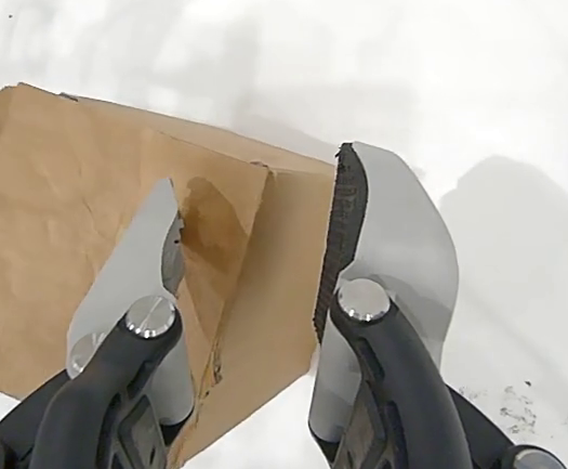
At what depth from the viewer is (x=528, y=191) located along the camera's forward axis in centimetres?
16.4

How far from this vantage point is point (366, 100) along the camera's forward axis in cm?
18.9

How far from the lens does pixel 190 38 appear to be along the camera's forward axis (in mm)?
228

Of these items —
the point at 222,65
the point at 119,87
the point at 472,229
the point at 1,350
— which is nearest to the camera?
the point at 1,350

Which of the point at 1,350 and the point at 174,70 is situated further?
the point at 174,70

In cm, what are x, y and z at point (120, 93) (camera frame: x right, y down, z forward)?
(-8.3, -6.9, 25.2)

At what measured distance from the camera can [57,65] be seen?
275mm

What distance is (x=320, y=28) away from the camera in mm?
196

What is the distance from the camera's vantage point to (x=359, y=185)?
99mm

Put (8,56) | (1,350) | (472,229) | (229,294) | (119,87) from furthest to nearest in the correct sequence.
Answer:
1. (8,56)
2. (119,87)
3. (472,229)
4. (1,350)
5. (229,294)

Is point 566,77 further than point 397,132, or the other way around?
point 397,132

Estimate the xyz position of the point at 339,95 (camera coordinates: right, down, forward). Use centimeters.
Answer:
(1.9, -5.2, 19.4)

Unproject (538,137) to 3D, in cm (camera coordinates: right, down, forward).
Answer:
(7.9, -3.0, 16.1)

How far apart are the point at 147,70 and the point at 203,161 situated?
0.13 meters

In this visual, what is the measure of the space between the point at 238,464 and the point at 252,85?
0.16 m

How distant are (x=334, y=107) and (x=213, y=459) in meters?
0.16

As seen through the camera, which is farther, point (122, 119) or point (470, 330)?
point (470, 330)

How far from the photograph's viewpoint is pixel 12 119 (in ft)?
0.45

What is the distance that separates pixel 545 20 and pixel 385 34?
0.05m

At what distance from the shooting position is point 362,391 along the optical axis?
0.08 m

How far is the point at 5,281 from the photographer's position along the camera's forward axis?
147 mm
